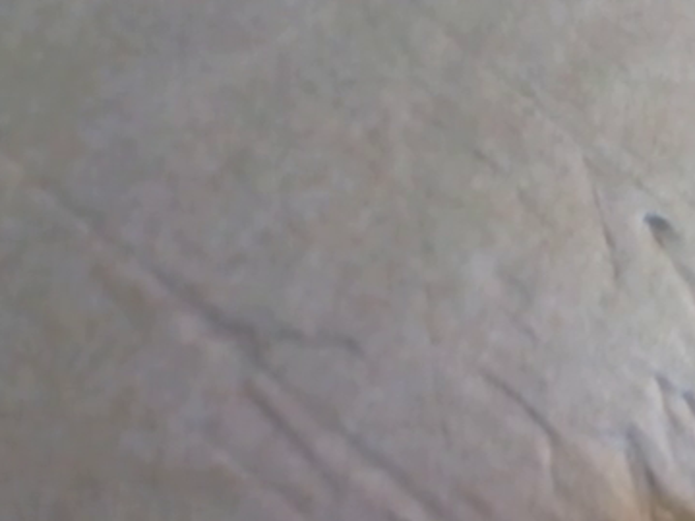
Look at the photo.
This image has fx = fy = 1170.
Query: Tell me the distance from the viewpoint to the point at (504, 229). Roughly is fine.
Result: 6 inches
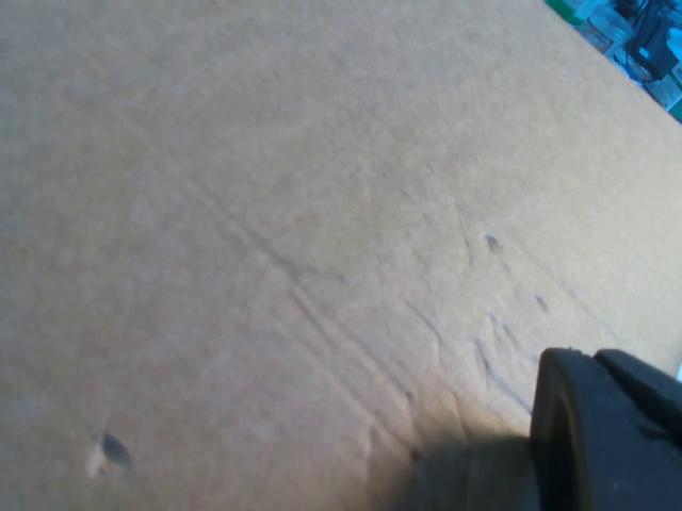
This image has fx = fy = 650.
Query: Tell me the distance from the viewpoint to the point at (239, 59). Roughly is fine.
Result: 6 inches
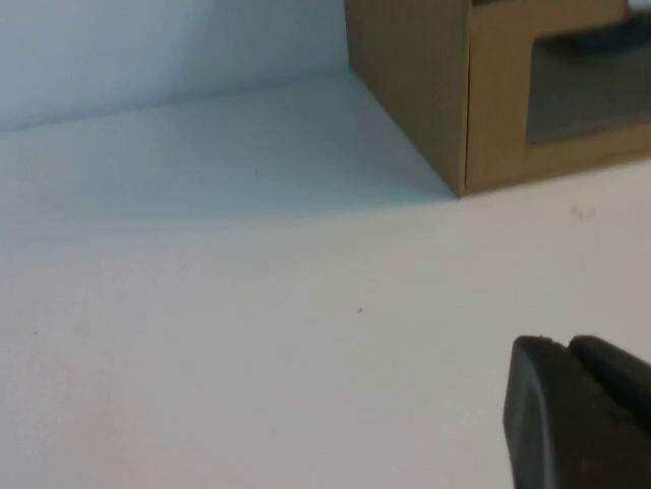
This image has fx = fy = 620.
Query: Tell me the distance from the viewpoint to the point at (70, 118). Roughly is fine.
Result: 27 inches
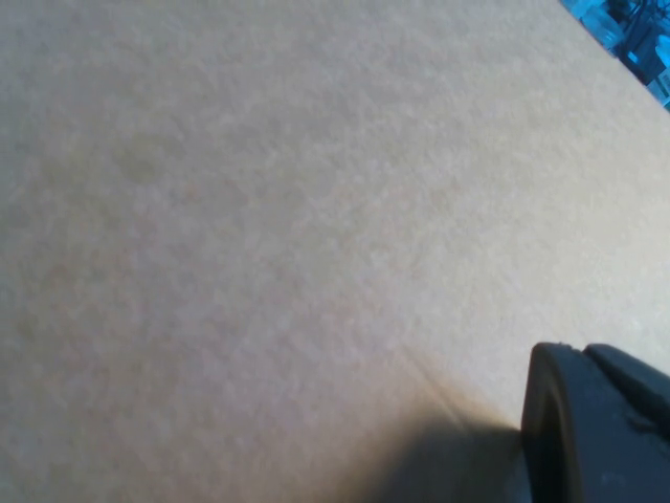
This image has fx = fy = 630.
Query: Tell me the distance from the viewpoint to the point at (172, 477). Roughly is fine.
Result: 4 inches
